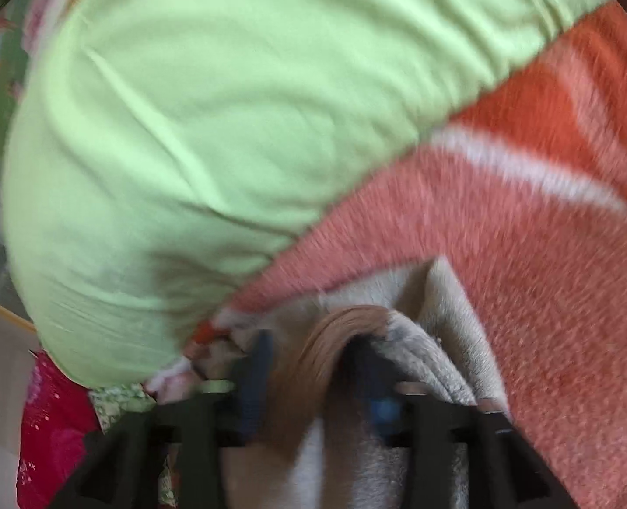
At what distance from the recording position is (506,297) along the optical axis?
11.5 centimetres

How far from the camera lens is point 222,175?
14.1cm

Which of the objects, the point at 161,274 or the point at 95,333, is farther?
the point at 95,333

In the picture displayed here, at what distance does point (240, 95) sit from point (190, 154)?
0.042 meters

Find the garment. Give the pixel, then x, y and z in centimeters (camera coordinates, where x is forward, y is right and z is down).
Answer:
(442, 364), at (9.6, 5.4, 4.5)

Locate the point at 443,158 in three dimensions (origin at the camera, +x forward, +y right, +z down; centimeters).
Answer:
(13.4, 7.3, -5.5)

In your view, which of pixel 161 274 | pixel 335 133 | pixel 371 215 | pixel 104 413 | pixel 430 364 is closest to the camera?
pixel 430 364

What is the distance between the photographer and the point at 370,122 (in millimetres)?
131

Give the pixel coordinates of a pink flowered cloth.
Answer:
(53, 439)

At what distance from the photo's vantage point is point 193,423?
5.9cm

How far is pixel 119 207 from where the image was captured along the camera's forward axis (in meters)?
0.148

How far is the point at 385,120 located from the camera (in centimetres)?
13.1

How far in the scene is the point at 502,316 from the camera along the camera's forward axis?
0.372 feet

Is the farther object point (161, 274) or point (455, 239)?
point (161, 274)

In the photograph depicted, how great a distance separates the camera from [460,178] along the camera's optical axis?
0.131 m

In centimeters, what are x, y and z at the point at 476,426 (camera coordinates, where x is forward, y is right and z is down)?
(5.8, 4.9, 5.1)

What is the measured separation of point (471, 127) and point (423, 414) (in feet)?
0.473

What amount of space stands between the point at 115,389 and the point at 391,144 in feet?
2.605

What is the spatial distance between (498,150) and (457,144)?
0.082 feet
